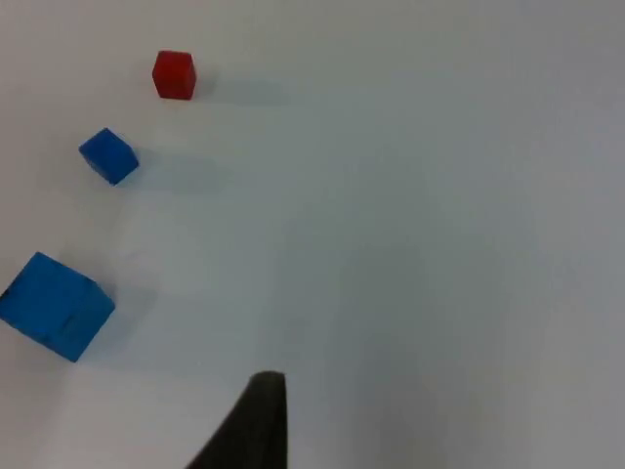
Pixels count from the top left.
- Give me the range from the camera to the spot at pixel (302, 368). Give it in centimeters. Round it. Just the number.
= 43
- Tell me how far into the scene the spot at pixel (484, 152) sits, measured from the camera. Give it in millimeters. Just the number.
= 512
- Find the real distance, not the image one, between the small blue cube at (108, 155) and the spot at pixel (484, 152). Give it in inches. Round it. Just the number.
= 12
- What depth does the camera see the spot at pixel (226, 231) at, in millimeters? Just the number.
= 477
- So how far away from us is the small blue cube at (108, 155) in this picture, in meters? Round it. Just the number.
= 0.48
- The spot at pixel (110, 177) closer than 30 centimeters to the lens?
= No.
